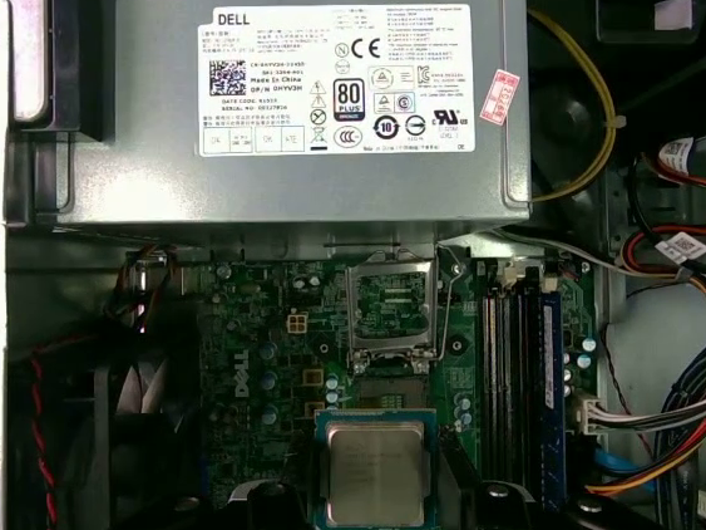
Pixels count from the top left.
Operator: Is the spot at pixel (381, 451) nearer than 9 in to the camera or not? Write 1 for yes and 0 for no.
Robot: 1
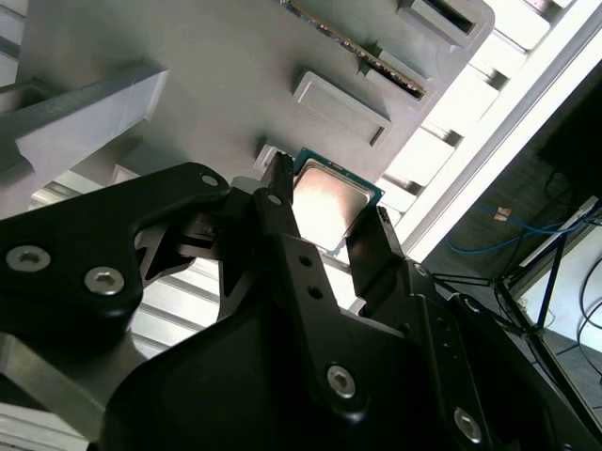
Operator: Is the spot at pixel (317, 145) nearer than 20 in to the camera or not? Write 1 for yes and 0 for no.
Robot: 1
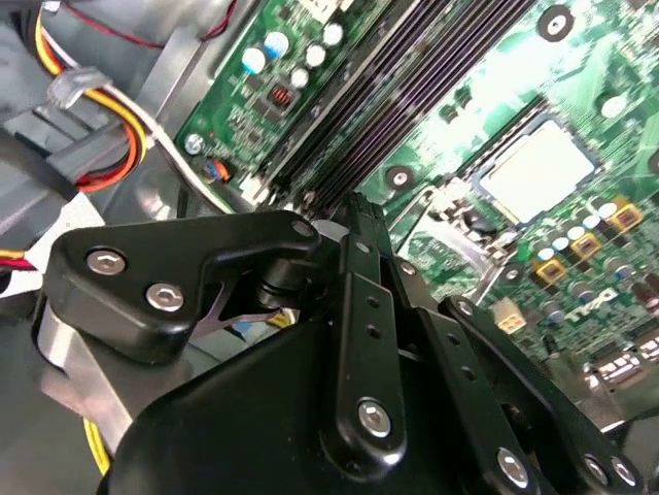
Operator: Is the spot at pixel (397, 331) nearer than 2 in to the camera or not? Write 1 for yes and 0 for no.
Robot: 0
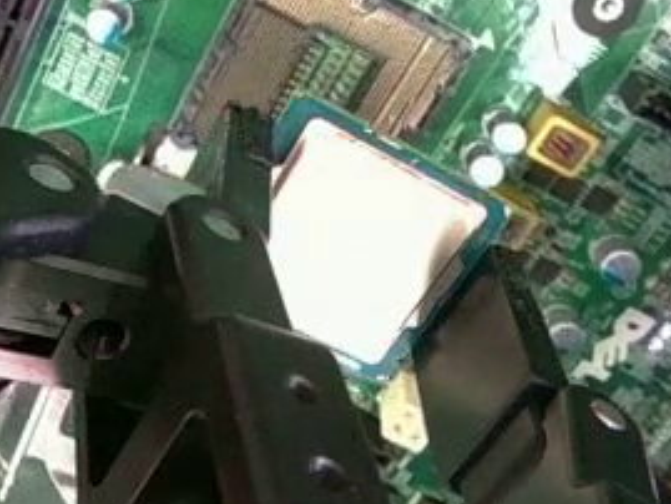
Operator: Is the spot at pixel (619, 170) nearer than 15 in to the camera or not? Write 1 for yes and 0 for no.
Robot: 1
